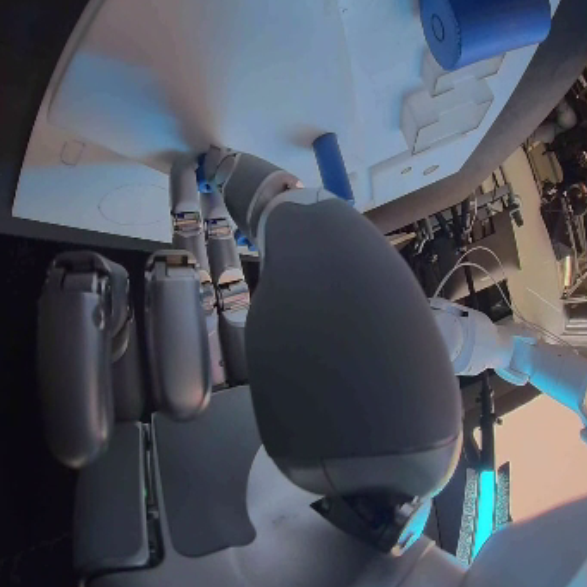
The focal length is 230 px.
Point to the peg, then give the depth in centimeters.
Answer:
(331, 167), 12.4 centimeters

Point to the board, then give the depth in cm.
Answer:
[241,26], 5.8 cm

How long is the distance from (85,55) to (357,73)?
12.6 cm

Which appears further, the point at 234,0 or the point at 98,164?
the point at 98,164

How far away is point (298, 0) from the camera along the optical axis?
0.184 feet

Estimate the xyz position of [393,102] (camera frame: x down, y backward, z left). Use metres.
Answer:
(-0.100, -0.127, -0.071)

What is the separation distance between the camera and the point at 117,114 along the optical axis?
0.067 meters

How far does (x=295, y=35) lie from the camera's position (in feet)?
0.223

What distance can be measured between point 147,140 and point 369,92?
127 millimetres

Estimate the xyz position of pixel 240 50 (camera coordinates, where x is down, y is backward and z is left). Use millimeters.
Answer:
(-74, -67, 19)

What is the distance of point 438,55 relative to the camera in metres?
0.071

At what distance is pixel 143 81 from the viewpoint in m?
0.061

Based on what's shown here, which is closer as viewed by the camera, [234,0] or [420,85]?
[234,0]

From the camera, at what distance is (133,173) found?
12.0 cm

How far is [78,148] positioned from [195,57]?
8.9cm

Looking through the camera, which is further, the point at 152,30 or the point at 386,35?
the point at 386,35

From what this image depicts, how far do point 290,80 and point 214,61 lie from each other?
3.7cm

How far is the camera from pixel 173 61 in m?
0.059

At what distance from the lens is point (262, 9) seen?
2.15 inches
